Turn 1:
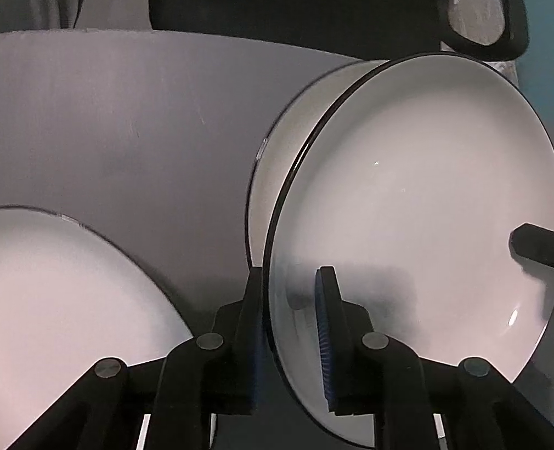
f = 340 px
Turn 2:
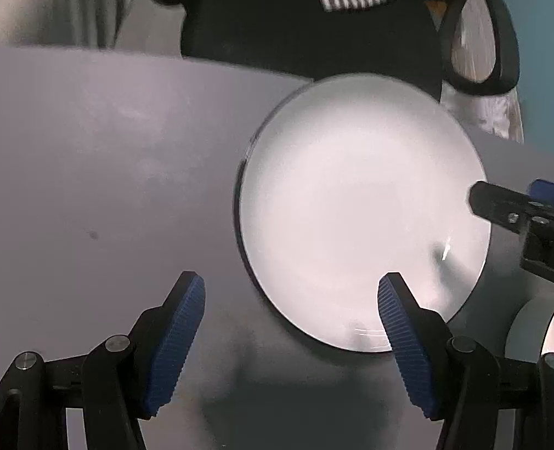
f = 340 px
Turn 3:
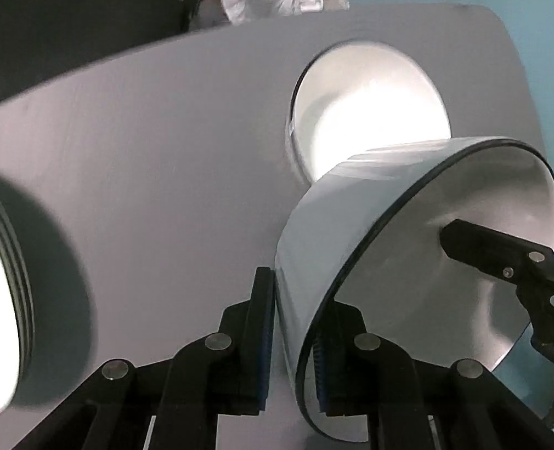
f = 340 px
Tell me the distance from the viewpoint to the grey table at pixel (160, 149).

About 19.9 cm

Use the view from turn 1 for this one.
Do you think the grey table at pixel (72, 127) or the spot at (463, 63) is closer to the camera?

The spot at (463, 63)

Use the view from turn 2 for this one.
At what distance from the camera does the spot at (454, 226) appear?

About 22.2 cm

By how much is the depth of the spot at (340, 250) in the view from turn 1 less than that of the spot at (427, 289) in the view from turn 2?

8.9 cm

